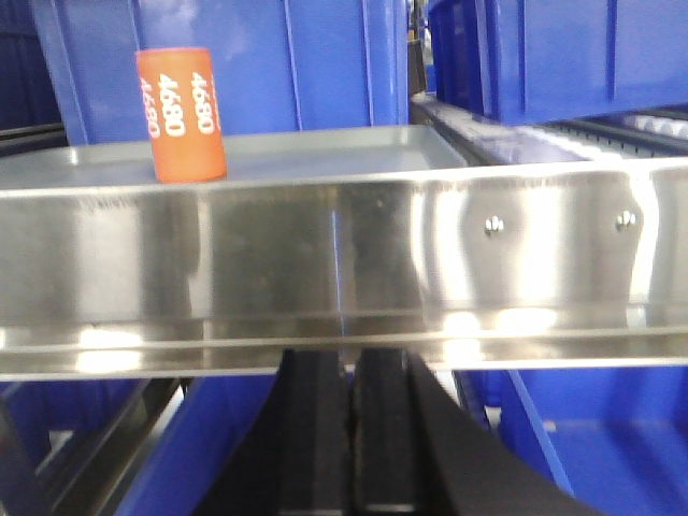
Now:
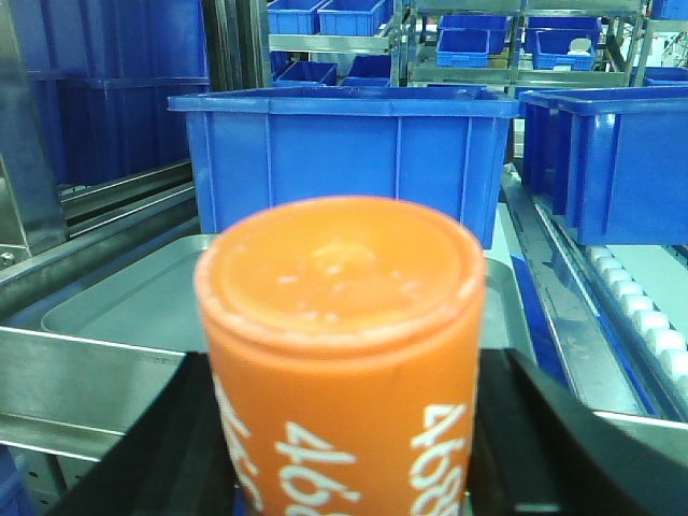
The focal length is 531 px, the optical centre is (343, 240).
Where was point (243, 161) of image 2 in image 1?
[108, 51]
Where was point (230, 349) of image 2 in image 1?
moved
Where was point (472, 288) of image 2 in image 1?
moved
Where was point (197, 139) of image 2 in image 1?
[46, 28]
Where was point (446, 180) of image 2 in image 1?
[347, 44]
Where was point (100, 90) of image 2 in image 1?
out of view
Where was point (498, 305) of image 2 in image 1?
[418, 158]
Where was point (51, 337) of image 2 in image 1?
out of view
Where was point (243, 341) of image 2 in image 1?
moved
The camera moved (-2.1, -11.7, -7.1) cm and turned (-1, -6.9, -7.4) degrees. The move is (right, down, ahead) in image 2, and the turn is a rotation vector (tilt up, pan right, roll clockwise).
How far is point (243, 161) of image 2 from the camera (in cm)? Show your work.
In image 1: (108, 51)
Lens distortion: small
With the camera's turn undone = (108, 51) rotated by (1, 6.9, 7.4) degrees = (205, 25)
Parallax in y = 25 - 161 = -136 px
Pixels from centre = 25 - 240 = -215 px
Depth = (focal length * move down - pixels from centre * move ahead) / parallax = (531 * (-11.7) - (-215) * (-7.1)) / (-136) = (-6212.7 - 1526.5) / (-136) = -7739.2 / (-136) = 56.9 cm
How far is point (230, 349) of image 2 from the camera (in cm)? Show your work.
In image 1: it moved, so can't triangulate
Depth by eye ~ 7.4 cm
